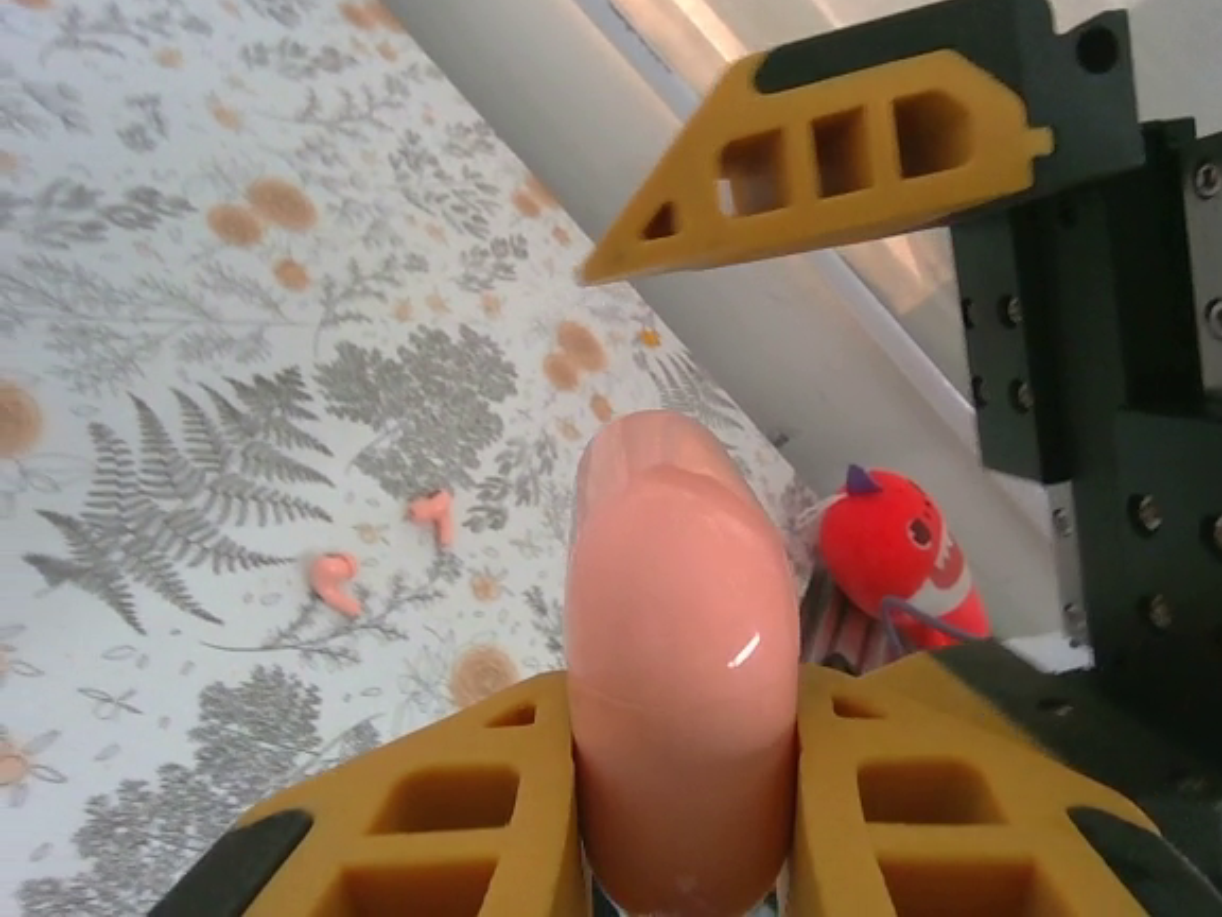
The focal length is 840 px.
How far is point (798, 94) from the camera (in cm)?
11.1
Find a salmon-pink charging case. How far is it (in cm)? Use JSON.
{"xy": [679, 599], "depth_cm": 6.7}
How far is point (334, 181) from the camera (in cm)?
53.4
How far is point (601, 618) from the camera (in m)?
0.069
